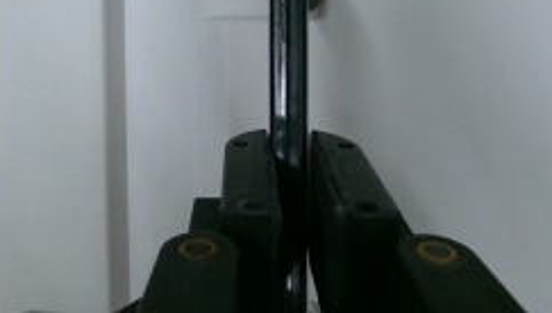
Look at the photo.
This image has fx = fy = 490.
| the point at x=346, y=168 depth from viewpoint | 0.091 metres |
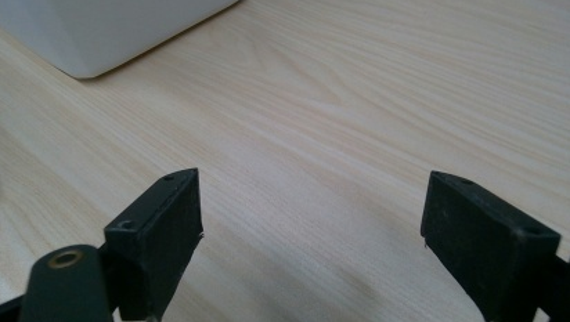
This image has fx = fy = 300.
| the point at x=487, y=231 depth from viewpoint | 0.072 metres |
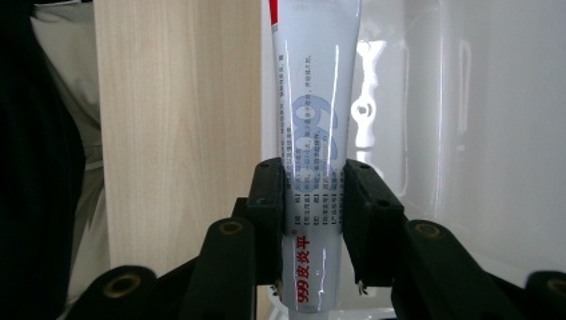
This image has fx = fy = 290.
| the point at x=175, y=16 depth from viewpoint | 0.249 metres |
